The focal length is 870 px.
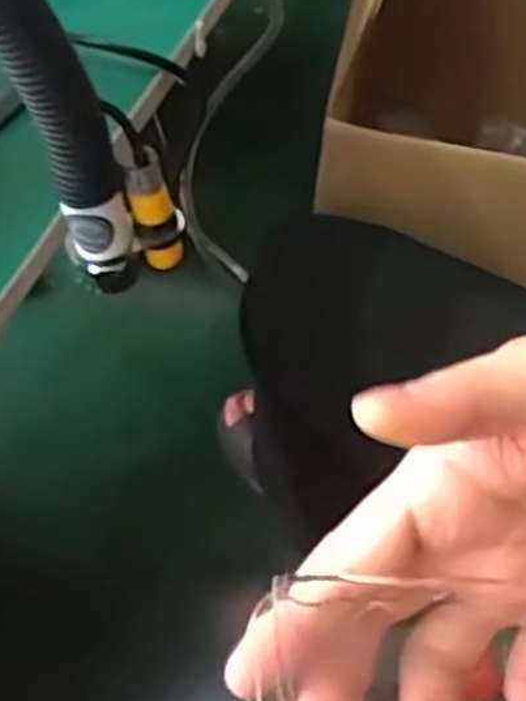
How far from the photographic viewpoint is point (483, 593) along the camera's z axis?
0.283m

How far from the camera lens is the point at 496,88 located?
1017 mm

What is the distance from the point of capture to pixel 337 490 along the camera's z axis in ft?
2.263

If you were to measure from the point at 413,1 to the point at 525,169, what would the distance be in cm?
33.1

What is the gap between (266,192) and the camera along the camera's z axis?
1379mm

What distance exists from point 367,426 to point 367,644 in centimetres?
7.3

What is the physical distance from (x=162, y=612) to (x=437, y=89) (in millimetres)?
699

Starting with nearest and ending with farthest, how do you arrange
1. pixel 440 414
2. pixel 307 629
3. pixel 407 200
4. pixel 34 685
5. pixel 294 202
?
pixel 440 414
pixel 307 629
pixel 407 200
pixel 34 685
pixel 294 202

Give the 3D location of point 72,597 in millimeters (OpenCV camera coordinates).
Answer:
(-209, 270, 1027)

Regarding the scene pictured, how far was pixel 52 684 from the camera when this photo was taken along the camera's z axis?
993 mm

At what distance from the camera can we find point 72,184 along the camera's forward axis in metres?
0.378

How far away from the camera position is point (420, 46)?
953mm

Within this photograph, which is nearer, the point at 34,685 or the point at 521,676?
the point at 521,676

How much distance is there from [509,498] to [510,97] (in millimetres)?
872

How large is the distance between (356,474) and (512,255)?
0.756 feet

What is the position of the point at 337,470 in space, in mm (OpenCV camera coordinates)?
(58, 90, 678)

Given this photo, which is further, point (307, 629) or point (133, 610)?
point (133, 610)

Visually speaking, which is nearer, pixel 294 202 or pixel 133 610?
pixel 133 610

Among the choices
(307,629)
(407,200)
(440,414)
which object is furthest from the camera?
(407,200)

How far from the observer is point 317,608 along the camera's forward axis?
0.264 meters

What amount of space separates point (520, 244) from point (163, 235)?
0.399 meters

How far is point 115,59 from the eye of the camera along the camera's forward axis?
0.485m

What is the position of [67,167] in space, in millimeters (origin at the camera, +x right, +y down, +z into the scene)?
(-83, -79, 372)
